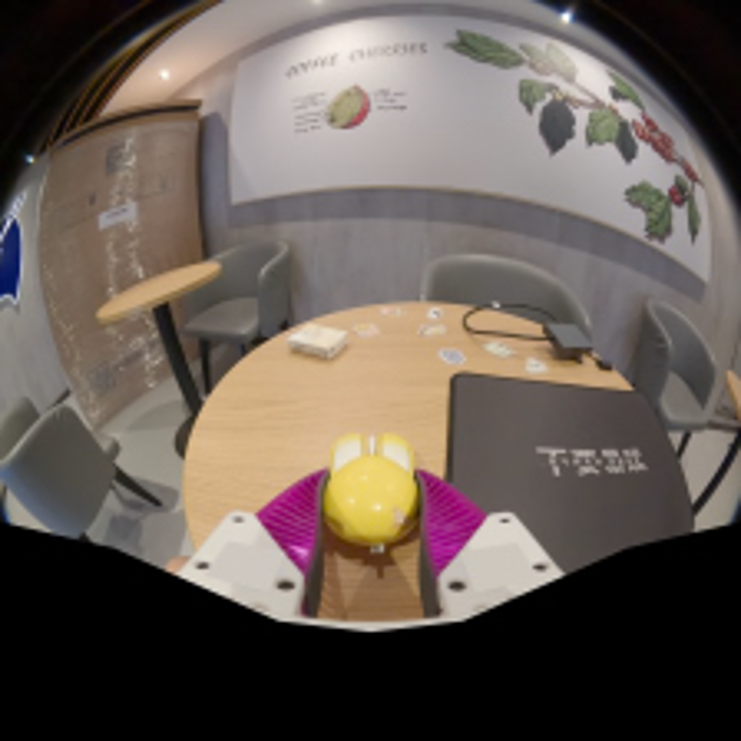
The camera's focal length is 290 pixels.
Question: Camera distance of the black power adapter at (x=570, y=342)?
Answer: 0.332 meters

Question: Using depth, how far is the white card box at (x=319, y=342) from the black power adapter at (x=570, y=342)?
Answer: 0.344 meters

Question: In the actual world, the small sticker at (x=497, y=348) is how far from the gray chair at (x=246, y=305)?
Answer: 1.545 meters

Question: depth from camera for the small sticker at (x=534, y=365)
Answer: 0.338 meters

